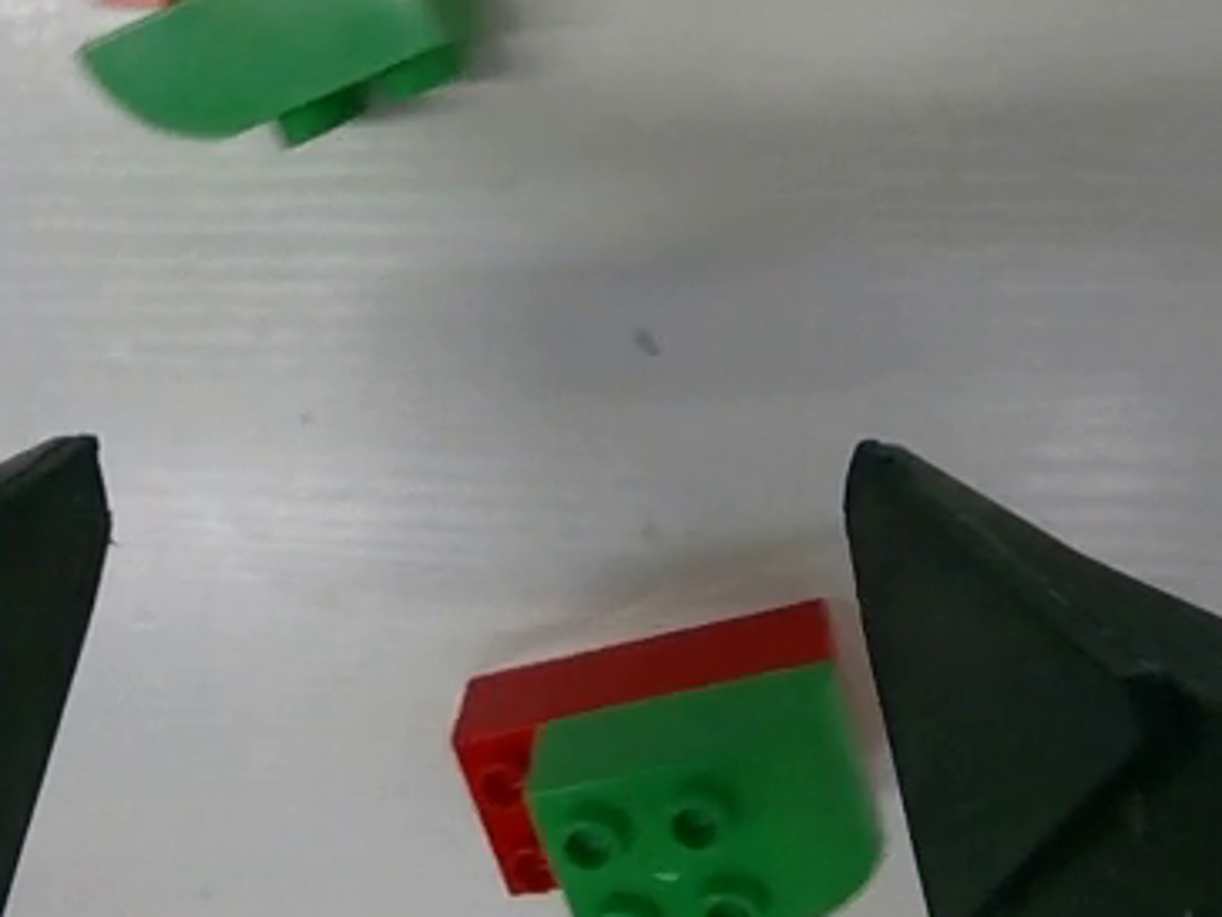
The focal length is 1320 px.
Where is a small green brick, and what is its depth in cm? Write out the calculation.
Position in the image: (706, 817)
Edge pixels: (549, 852), (867, 783)
Size in pixels = sqrt((867 - 549)**2 + (852 - 783)**2) = 325 px
True size ~ 4.8 cm
Distance from the camera = focal length * true size / size in pixels = 1320 * 4.8 / 325 = 19.5 cm
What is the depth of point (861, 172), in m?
0.20
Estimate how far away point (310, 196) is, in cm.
21.0
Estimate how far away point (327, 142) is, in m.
0.21
